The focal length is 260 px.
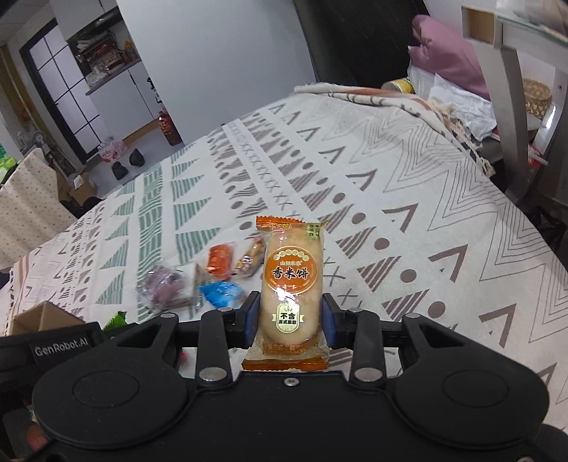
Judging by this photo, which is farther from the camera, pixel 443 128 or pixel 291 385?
pixel 443 128

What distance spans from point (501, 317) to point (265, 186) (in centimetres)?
35.3

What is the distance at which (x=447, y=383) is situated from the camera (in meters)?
0.05

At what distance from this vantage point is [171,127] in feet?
5.51

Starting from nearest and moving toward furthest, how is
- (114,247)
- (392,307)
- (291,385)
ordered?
1. (291,385)
2. (392,307)
3. (114,247)

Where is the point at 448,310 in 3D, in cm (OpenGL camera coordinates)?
(14.1, -6.9, -20.1)

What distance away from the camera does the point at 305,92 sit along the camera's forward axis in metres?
0.61

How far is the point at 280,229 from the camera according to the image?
0.15 meters

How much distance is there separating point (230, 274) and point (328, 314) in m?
0.21

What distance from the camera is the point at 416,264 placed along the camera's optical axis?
0.791 ft

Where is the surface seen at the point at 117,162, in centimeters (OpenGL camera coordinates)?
(-140.3, 57.0, -174.9)

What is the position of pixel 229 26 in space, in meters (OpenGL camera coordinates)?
(-0.338, 1.133, -1.090)

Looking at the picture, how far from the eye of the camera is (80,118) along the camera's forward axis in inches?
85.96

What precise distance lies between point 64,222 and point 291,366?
111.3 centimetres

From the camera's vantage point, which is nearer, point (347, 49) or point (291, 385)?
point (291, 385)

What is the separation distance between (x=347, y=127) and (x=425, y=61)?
247 mm

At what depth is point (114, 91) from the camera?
1.87 m

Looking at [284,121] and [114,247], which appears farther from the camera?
[284,121]

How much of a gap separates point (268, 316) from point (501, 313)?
0.21 metres

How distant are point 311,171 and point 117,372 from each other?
36.6 cm

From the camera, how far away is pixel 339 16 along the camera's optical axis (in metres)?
0.46

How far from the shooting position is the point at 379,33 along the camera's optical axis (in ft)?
1.65

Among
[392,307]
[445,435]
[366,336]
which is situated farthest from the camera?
[392,307]
